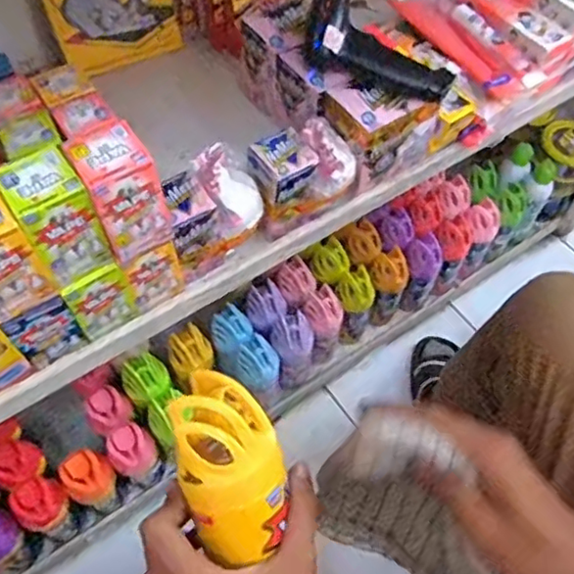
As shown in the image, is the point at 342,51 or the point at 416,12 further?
the point at 416,12

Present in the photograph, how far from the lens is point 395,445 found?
14.27 inches

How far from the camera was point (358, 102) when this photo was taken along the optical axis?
586mm

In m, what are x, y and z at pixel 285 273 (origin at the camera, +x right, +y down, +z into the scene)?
(-0.002, -0.022, 0.944)

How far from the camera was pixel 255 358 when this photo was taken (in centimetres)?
87.9

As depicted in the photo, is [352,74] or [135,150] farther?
[352,74]

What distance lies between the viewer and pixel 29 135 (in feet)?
1.881

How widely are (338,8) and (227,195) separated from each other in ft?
0.737

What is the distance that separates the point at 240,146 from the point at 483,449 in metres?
0.466

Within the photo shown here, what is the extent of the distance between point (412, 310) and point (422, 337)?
53mm

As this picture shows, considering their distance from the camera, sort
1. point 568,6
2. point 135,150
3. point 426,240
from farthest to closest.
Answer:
1. point 426,240
2. point 568,6
3. point 135,150

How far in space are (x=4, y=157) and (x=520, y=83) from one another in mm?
546

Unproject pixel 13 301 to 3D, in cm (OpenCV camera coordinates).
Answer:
(-20.7, 1.0, 46.2)

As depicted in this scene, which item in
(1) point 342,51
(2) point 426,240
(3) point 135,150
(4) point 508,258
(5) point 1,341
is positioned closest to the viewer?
(3) point 135,150

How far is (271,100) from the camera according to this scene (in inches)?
27.01

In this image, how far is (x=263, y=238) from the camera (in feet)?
2.041

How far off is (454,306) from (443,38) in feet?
1.813

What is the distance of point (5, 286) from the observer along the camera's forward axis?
1.462 feet

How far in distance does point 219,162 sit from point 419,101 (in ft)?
0.693

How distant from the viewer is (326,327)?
0.933 m

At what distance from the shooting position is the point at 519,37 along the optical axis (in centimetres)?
68.2

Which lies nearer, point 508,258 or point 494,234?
point 494,234

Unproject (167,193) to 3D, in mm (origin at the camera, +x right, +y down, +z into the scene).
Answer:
(-106, -84, 539)
